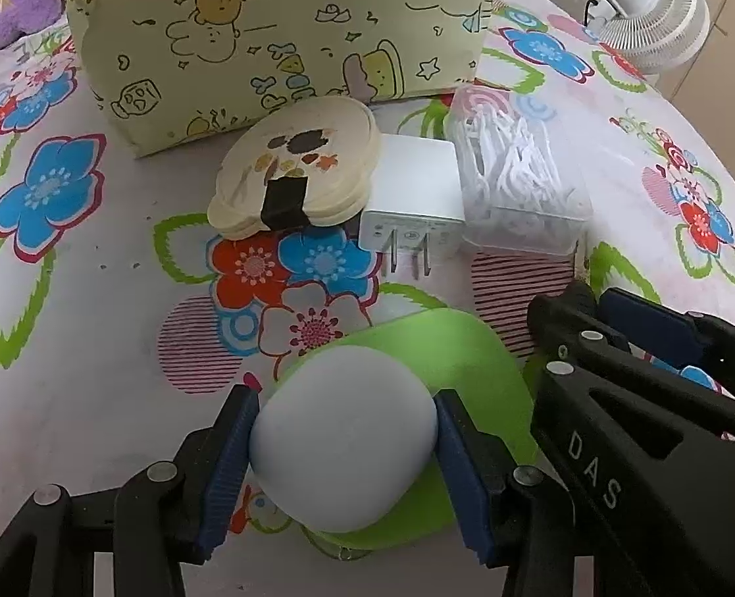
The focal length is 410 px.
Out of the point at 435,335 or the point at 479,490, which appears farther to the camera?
the point at 435,335

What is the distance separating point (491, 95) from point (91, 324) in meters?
0.24

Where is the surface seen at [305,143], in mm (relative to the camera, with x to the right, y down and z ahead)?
(-25, -64, 158)

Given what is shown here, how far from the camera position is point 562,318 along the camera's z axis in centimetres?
13.2

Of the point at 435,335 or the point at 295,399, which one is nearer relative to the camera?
the point at 295,399

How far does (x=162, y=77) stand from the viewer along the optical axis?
141mm

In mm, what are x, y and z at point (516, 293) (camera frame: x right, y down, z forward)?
(63, -2, 162)

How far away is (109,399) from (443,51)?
0.22 m

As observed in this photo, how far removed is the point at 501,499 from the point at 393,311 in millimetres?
92

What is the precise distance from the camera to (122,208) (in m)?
0.17

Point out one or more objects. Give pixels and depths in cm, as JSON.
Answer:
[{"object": "floral tablecloth", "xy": [74, 357], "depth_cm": 13.2}, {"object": "white charger", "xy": [416, 199], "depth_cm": 14.7}]

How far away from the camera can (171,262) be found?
6.10 inches

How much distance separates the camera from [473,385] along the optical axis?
136 millimetres

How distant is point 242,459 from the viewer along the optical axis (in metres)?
0.09

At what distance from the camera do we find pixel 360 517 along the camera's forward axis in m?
0.09

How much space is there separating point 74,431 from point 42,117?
0.23 meters

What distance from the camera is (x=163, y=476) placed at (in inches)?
2.73
